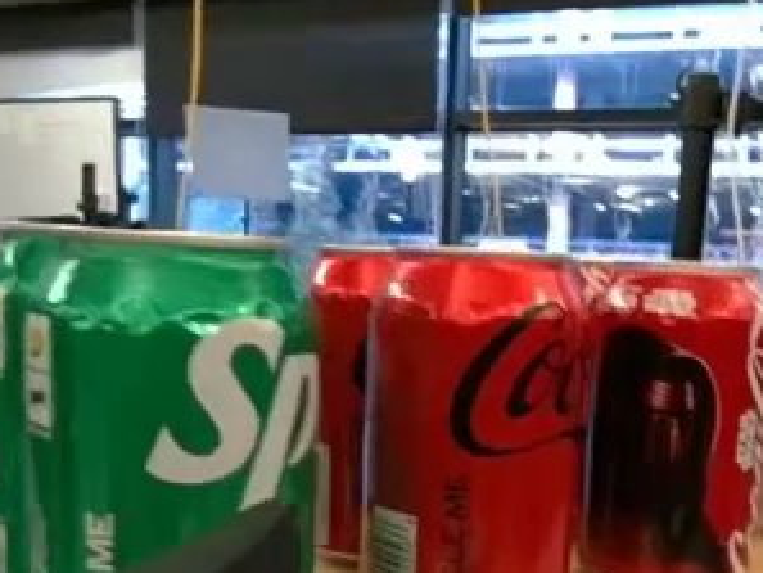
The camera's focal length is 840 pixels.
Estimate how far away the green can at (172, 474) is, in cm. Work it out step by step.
Actual span ≈ 6.2 cm
Edges: (33, 484), (318, 465)
Span in the image = √((318 − 33)² + (484 − 465)²) = 286 px
Depth = focal length × actual span / span in the image = 840 × 6.2 / 286 = 18.2 cm
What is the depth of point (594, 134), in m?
3.582
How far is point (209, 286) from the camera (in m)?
0.176
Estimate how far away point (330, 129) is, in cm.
387.6
